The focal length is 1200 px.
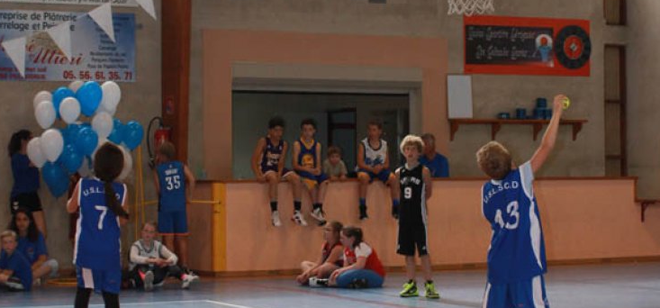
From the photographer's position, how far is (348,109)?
21.7m

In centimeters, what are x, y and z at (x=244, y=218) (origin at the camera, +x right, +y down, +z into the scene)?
(-127, 96, 1792)

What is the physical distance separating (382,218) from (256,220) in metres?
2.07

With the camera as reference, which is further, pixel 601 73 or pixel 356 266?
pixel 601 73

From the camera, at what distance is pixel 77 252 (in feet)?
31.2

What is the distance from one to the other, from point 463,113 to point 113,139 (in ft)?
22.6

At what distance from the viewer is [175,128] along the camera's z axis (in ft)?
60.7

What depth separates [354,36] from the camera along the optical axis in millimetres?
20448

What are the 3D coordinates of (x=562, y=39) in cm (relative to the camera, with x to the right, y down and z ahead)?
(428, -212, 2203)

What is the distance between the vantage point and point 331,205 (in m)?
18.5

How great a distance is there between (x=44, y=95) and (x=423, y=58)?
22.9ft

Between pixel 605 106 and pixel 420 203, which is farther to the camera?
pixel 605 106

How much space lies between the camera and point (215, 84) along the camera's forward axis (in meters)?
19.4

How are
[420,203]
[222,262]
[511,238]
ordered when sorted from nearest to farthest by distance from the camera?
[511,238]
[420,203]
[222,262]

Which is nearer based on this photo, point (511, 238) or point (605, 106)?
point (511, 238)

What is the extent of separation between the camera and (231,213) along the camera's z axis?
17.8m

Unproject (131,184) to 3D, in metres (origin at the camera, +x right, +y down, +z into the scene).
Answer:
(-3.10, 0.47, 18.89)

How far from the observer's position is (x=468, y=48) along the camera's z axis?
21.3 m

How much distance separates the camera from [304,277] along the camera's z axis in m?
16.2

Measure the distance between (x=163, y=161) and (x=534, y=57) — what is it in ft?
25.6

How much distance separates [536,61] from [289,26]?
15.9 ft

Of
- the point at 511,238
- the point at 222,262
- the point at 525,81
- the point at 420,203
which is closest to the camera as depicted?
the point at 511,238

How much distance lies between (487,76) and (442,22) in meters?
1.29
